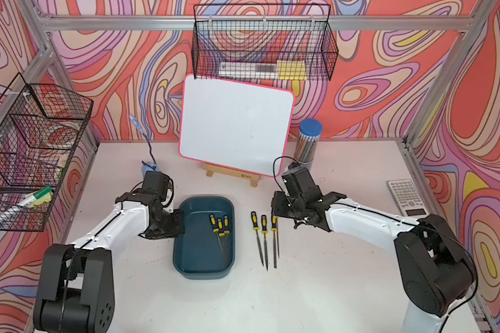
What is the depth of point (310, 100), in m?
1.144
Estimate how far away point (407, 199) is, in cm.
104.7
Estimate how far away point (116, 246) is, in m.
0.539
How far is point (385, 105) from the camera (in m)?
1.164
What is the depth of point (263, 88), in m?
0.962
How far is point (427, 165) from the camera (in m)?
1.166
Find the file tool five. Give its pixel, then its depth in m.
(225, 218), 1.001 m
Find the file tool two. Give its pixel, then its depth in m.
(264, 221), 0.998 m
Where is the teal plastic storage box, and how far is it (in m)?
(199, 252), 0.922 m
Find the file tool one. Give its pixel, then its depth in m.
(256, 228), 0.990 m
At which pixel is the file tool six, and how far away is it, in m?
(216, 229), 0.982 m
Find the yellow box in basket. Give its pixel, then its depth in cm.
(285, 72), 84.4 cm
